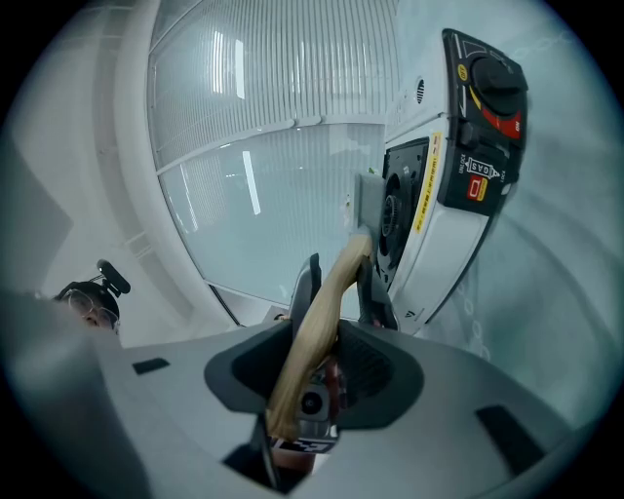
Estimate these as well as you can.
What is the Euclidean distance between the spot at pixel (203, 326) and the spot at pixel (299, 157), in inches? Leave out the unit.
108.9

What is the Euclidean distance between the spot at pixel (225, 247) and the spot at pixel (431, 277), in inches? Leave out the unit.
43.3

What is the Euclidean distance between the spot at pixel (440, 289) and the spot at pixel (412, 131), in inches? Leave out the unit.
6.4

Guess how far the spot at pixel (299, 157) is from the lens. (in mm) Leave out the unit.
521

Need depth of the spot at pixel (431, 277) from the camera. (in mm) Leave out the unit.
116

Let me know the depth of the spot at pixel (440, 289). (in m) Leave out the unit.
0.119

